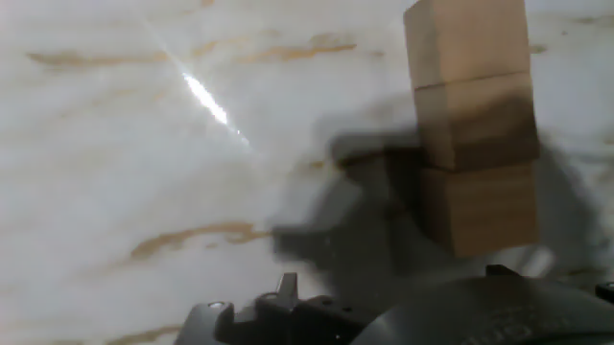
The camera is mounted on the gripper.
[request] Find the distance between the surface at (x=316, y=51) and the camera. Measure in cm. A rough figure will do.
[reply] 31 centimetres or so.
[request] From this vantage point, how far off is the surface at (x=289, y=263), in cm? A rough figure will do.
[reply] The surface at (x=289, y=263) sits about 33 centimetres away.
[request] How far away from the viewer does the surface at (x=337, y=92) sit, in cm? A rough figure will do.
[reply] It's about 31 centimetres away.
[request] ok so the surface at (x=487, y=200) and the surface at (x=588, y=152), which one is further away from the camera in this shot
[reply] I think the surface at (x=588, y=152).
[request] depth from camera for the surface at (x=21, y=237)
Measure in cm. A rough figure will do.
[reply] Its depth is about 31 centimetres.
